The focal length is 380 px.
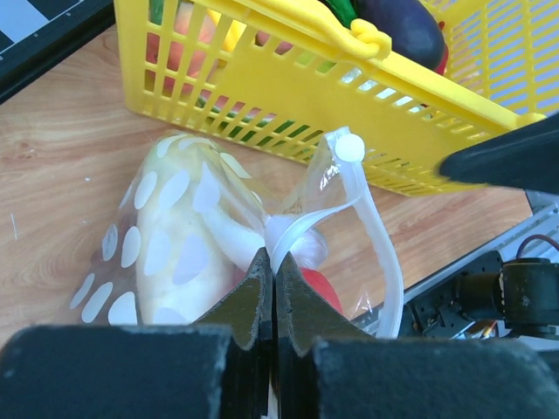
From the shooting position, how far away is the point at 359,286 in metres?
0.461

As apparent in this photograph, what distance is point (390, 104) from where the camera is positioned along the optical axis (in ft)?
0.894

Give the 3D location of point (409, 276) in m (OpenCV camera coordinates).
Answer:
(0.172, 0.089, 0.501)

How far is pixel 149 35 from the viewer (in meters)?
0.244

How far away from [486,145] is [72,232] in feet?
1.080

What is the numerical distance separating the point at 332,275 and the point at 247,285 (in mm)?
356

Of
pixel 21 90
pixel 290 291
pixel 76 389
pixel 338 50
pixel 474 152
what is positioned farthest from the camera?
pixel 21 90

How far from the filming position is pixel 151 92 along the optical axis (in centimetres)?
31.7

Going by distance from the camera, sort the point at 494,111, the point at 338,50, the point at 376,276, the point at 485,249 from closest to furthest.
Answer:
the point at 338,50, the point at 494,111, the point at 376,276, the point at 485,249

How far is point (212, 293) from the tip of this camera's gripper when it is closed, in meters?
0.091

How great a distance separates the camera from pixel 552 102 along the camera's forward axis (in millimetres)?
394

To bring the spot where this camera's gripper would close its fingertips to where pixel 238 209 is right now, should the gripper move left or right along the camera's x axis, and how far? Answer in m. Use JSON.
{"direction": "left", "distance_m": 0.025}

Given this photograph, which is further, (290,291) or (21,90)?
(21,90)

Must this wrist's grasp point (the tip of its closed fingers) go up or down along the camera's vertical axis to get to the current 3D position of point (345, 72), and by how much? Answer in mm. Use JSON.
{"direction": "up", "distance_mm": 106}

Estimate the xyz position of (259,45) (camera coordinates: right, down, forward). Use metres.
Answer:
(-0.012, -0.102, 0.236)

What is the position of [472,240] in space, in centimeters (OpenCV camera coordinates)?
(29.1, 4.7, 56.9)

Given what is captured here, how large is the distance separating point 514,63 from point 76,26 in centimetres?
47.0

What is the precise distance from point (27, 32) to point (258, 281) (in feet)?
1.114

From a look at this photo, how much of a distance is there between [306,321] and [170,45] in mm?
225

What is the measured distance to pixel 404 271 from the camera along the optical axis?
49.6 centimetres

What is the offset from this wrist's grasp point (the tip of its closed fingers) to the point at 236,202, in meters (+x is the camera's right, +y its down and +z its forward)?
(-0.026, -0.023, 0.098)

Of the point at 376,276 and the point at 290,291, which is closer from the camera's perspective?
the point at 290,291

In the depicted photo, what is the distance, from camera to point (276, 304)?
0.313 ft

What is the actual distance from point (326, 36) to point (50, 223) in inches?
11.08

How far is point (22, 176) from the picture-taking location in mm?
326

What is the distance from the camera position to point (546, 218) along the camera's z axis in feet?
2.179
